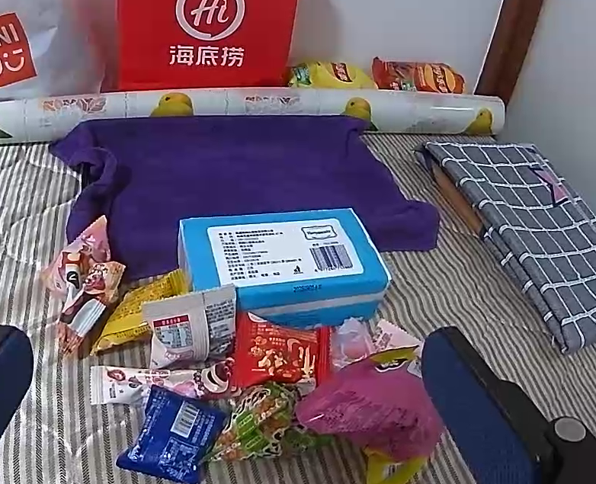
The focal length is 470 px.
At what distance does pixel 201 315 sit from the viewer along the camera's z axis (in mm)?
305

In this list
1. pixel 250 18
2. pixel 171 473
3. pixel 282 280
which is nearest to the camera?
pixel 171 473

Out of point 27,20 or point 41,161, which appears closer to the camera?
point 27,20

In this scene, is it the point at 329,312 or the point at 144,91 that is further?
the point at 144,91

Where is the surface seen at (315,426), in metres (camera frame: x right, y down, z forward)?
(0.014, 0.119, 0.286)

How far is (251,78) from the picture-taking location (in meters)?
0.595

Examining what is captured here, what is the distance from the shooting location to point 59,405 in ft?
0.938

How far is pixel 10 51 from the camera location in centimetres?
43.2

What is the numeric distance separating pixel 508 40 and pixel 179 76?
62.7cm

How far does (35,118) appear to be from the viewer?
1.528 ft

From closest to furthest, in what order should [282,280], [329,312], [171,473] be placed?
[171,473] → [282,280] → [329,312]

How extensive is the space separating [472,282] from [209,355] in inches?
11.57

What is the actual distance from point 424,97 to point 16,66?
56.6 centimetres

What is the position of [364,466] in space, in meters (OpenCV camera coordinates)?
(0.052, 0.161, 0.309)

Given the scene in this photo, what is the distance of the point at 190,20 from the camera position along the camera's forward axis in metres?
0.513

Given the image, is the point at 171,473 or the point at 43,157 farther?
the point at 43,157

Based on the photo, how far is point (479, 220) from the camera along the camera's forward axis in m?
0.538

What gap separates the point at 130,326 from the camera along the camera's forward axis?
1.020ft

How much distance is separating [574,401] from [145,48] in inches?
24.48

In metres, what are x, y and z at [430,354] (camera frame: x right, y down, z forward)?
(0.033, 0.028, 0.111)

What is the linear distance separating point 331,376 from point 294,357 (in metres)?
0.033

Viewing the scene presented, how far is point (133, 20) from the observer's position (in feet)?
1.610

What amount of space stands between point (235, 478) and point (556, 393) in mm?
304
